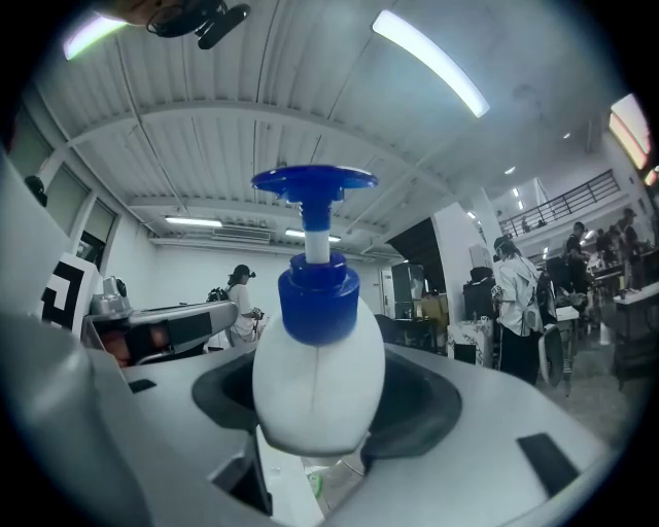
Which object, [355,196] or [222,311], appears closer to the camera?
[222,311]

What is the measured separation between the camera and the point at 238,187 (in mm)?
2058

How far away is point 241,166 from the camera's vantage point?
168.6 cm

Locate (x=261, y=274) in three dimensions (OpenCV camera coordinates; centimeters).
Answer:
(-166.5, 19.0, 365.6)

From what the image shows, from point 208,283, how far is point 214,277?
0.207 meters

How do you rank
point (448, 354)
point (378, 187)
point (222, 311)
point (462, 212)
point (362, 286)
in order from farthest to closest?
point (362, 286), point (462, 212), point (378, 187), point (448, 354), point (222, 311)

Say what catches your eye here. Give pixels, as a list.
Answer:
- bottle (320, 382)

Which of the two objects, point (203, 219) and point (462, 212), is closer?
point (203, 219)

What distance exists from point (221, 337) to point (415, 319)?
12.567ft

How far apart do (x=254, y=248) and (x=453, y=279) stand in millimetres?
4028

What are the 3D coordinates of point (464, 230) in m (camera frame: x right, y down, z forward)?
(3.147, -0.846, 2.860)

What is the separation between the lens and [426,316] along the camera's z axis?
221.8 centimetres

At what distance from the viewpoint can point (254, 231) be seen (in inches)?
120.26

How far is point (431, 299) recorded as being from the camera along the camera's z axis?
2182mm

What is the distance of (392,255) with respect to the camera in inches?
176.40

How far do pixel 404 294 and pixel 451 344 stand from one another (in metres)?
1.651

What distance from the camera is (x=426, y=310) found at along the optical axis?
2.234m

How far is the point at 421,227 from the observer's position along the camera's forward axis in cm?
294.6
